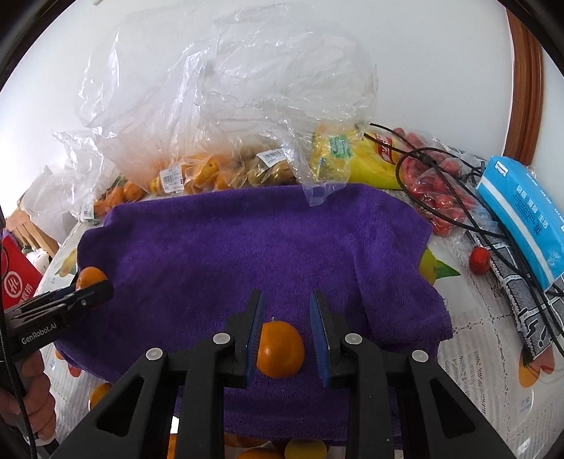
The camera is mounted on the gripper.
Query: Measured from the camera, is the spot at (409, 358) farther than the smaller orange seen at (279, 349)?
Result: no
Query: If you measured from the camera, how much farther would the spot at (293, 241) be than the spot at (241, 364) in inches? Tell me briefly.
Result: The spot at (293, 241) is farther by 5.6 inches.
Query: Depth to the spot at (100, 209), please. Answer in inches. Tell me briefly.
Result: I'd estimate 11.3 inches.
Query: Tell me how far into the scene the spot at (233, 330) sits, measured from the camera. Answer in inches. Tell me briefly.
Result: Maybe 3.3 inches.
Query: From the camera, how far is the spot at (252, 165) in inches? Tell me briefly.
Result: It's 10.9 inches away.
